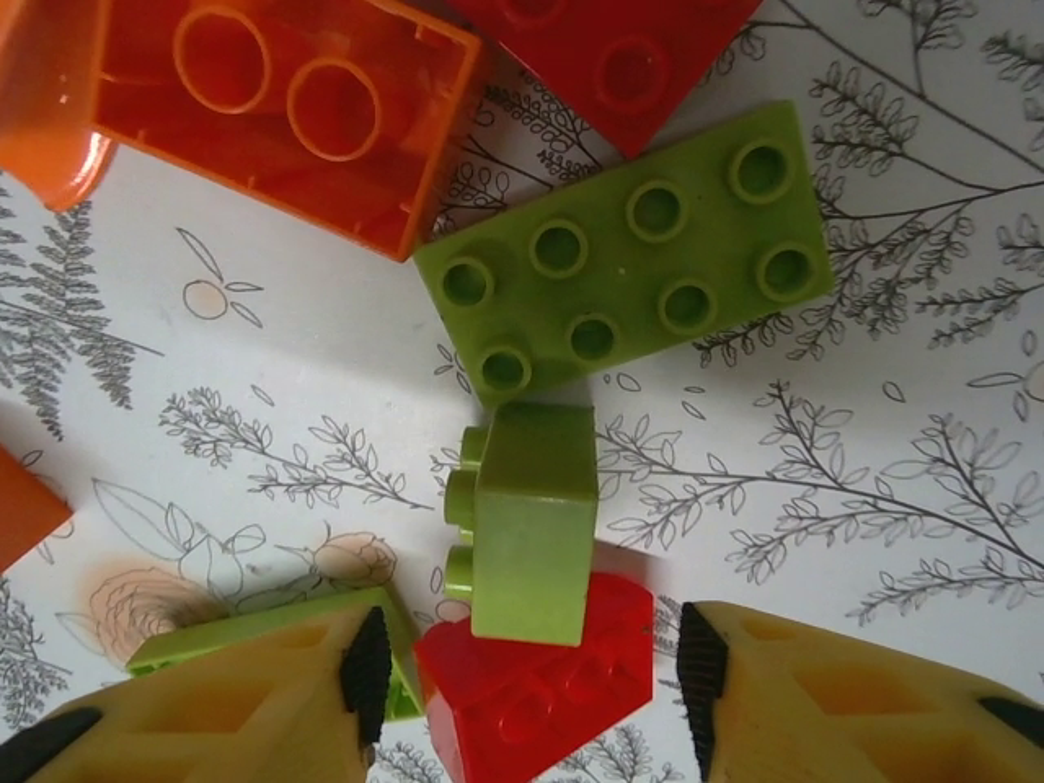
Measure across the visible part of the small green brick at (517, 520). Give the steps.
Physical span: about 2.5 cm
Edges: (445, 514), (594, 527)
Apparent span = sqrt((594 - 445)^2 + (527 - 514)^2) = 150 px
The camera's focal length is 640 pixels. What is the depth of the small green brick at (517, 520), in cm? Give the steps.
Distance = focal length * physical span / apparent span = 640 * 2.5 / 150 = 10.7 cm
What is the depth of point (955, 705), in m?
0.06
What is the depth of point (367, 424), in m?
0.13
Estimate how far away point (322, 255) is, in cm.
11.7
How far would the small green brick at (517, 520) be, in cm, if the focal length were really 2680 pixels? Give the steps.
Distance = focal length * physical span / apparent span = 2680 * 2.5 / 150 = 44.7 cm
